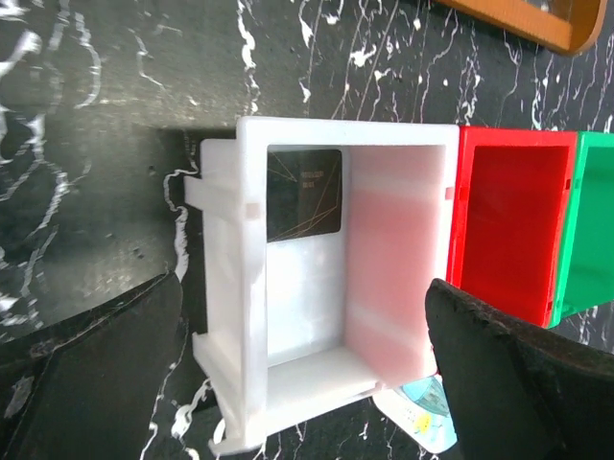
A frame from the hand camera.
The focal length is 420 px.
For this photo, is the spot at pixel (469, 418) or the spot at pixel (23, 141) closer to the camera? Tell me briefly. The spot at pixel (469, 418), I think.
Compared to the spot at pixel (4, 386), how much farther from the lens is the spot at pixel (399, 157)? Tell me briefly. 17.2 cm more distance.
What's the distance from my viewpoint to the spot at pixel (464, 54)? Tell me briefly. 31.3 cm from the camera.
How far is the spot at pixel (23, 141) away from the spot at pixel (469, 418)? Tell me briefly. 20.1 cm
